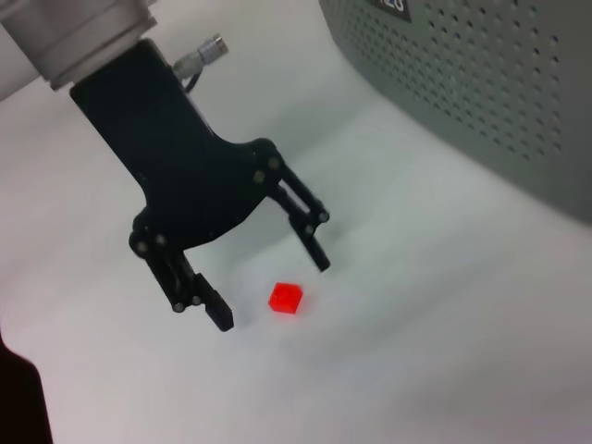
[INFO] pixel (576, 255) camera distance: 11.8 inches
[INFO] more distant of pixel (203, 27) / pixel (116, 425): pixel (203, 27)
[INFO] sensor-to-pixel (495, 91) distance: 11.3 inches
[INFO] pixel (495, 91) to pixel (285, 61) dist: 10.6 inches
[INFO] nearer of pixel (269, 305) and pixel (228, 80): pixel (269, 305)
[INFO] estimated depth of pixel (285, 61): 20.4 inches
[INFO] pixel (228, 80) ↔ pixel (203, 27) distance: 4.8 inches
